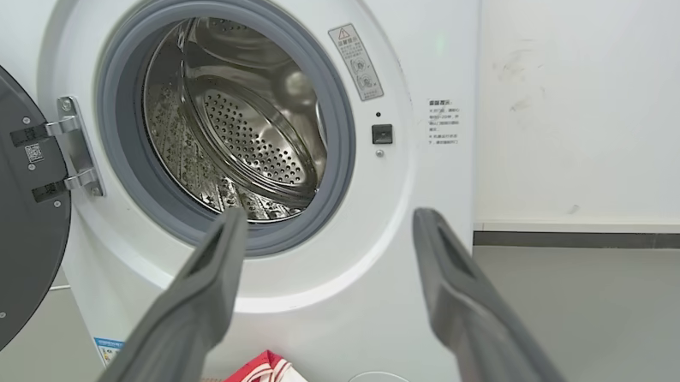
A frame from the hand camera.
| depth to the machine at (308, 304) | 56.5 centimetres. |
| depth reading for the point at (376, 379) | 59.9 centimetres. |
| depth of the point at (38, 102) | 52.7 centimetres. |
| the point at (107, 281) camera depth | 63.3 centimetres. |
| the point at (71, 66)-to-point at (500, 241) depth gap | 60.2 centimetres. |
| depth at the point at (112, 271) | 62.0 centimetres. |
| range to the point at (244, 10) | 44.5 centimetres. |
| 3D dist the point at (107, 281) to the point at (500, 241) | 91.7 centimetres. |
